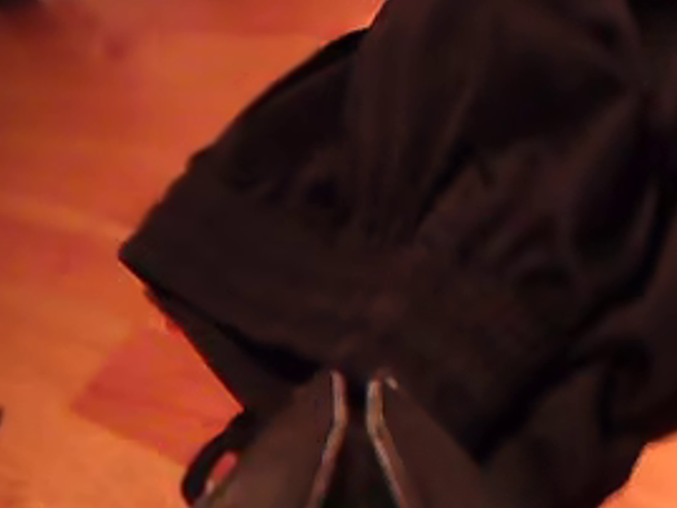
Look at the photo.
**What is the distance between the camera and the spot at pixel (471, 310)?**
about 344 mm

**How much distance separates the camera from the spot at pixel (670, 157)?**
about 361 mm

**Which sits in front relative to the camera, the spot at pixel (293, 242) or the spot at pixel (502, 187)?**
the spot at pixel (502, 187)

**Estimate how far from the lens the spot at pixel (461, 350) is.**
about 338 mm

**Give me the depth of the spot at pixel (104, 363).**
about 504 mm

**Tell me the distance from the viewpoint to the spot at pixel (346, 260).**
about 408 mm

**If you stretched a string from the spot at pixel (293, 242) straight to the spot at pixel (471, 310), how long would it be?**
about 113 mm

